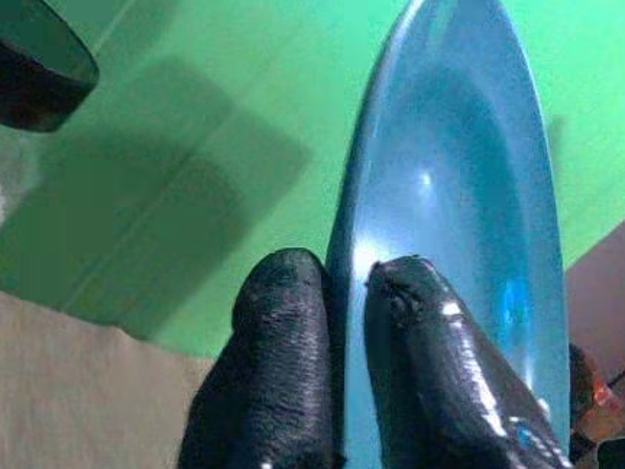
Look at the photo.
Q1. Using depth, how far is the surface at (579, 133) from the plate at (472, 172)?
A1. The distance is about 34.7 cm.

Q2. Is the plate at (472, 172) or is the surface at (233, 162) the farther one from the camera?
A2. I think the surface at (233, 162).

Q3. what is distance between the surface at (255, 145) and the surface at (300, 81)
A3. Around 4.8 cm, point to point.

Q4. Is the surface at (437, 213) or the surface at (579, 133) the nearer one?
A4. The closer one is the surface at (437, 213).

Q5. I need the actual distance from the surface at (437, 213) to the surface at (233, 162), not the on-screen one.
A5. My estimate is 19.8 cm.

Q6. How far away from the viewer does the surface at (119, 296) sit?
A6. 39.2 cm, roughly.

